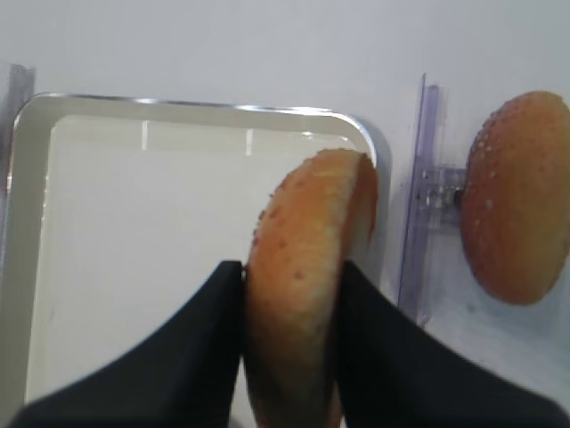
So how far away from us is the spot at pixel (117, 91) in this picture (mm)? 316 millimetres.
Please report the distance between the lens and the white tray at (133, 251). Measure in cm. 31.0 centimetres.
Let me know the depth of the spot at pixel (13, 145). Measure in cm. 30.4 centimetres.
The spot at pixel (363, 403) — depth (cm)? 8.1 centimetres.
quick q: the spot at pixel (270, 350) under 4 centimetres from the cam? No.
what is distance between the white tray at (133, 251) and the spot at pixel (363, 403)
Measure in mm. 260 millimetres.
